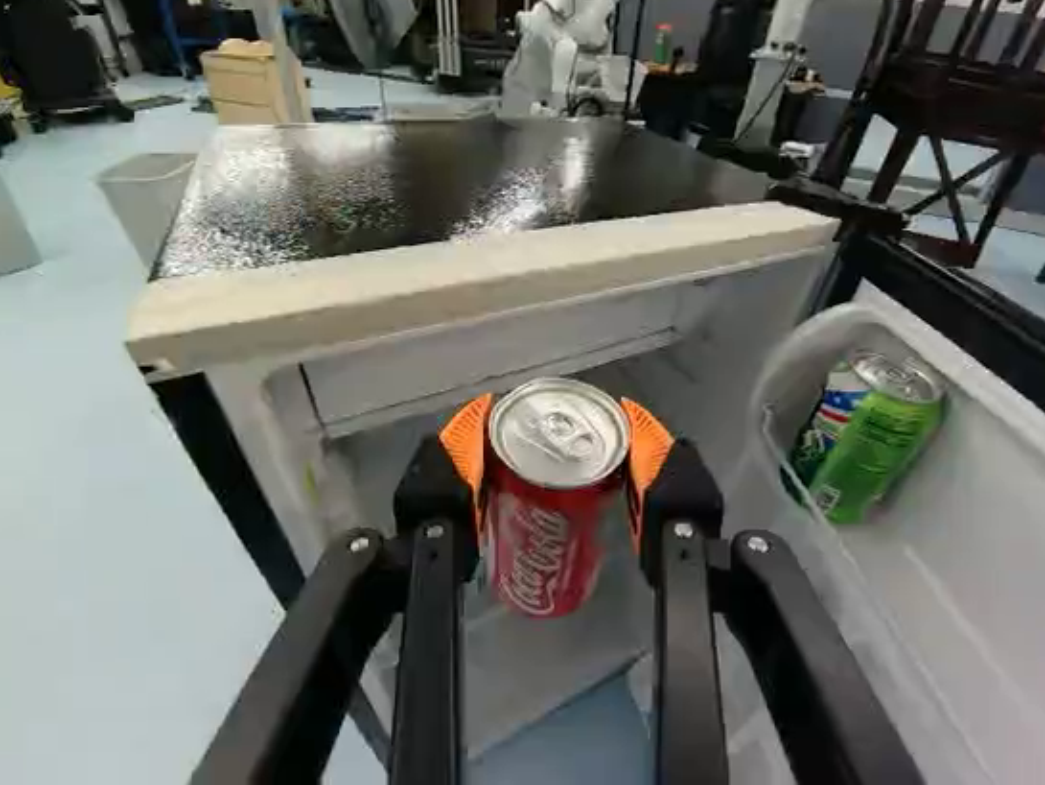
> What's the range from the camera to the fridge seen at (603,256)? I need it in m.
The depth is 0.27 metres.
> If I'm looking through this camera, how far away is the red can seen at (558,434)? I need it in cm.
17 centimetres or so.
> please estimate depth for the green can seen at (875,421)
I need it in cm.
Around 28 centimetres.
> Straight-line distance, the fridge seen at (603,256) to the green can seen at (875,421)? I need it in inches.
Somewhere around 8 inches.
